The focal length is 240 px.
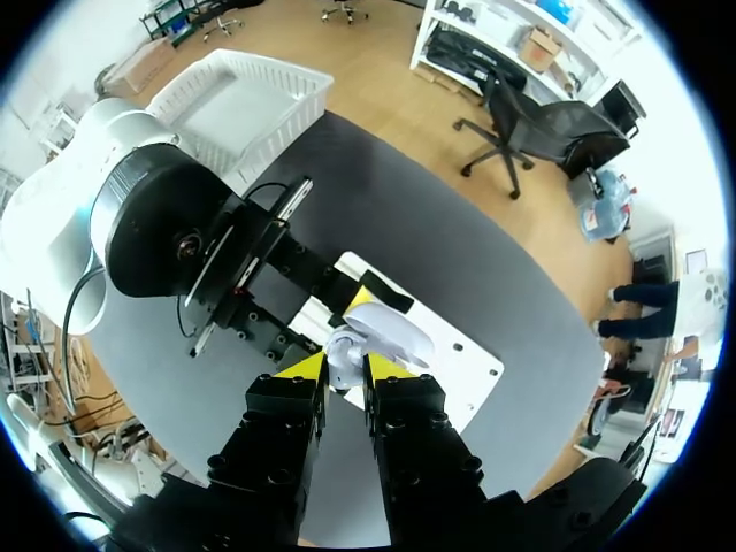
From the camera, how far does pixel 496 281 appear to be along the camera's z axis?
0.329m

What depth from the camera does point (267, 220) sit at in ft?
0.398

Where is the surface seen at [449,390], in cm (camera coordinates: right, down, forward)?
(13.2, 17.1, 29.2)

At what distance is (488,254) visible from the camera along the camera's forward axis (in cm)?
33.6

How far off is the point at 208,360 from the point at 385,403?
31.6 centimetres

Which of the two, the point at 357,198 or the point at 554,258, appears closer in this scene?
the point at 357,198

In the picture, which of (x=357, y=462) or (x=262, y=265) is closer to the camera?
(x=262, y=265)

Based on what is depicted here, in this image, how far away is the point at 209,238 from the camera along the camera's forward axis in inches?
4.34

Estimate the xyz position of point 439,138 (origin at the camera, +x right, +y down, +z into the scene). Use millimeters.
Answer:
(510, -778, 1248)

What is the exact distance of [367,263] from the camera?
1.050 feet

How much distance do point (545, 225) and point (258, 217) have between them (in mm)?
1686

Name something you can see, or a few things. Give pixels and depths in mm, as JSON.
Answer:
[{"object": "open case", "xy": [396, 335], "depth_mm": 111}, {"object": "earbud", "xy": [342, 349], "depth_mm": 106}]

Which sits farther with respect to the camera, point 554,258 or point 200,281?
point 554,258

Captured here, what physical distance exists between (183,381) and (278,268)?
0.314 metres

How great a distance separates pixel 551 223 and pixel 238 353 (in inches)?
69.53

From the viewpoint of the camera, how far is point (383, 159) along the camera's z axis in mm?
352

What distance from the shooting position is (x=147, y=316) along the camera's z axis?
0.931 feet

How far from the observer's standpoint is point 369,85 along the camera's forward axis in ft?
4.285
